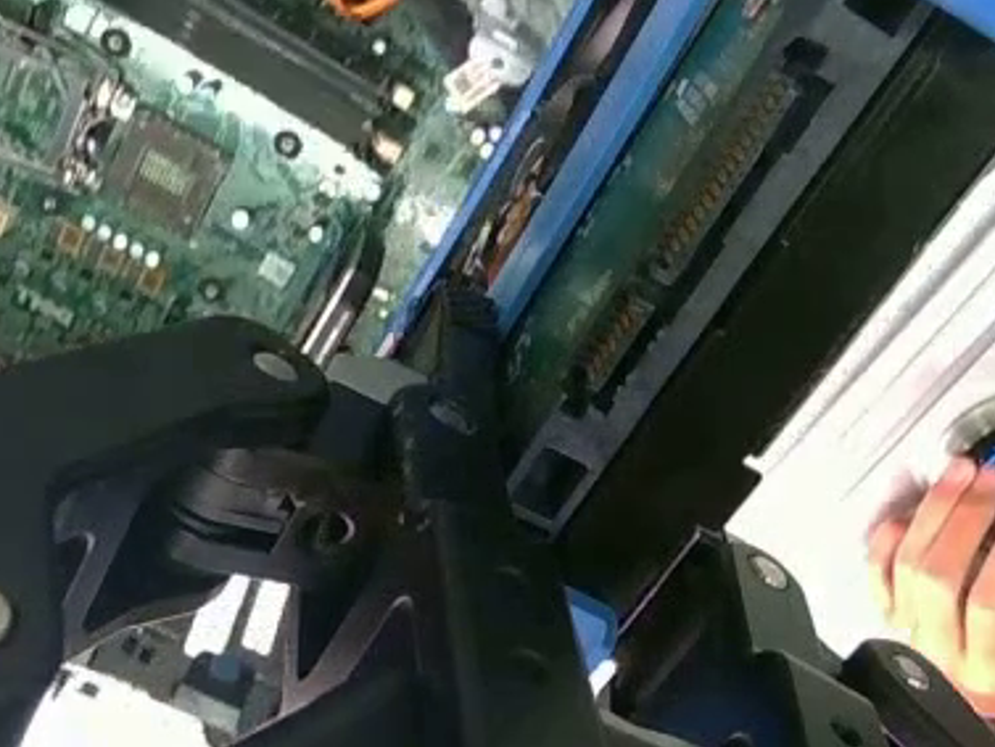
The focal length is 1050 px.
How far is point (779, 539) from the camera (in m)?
0.539
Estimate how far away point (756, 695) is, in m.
0.101
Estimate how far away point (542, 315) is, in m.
0.140
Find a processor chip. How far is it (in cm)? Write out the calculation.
Position in the image: (167, 170)
Opposite edges: (116, 150), (211, 197)
Apparent size = √((211 − 116)² + (197 − 150)²) = 106 px
Real size ≈ 4.1 cm
Distance = focal length × real size ÷ apparent size = 1050 × 4.1 ÷ 106 = 40.6 cm
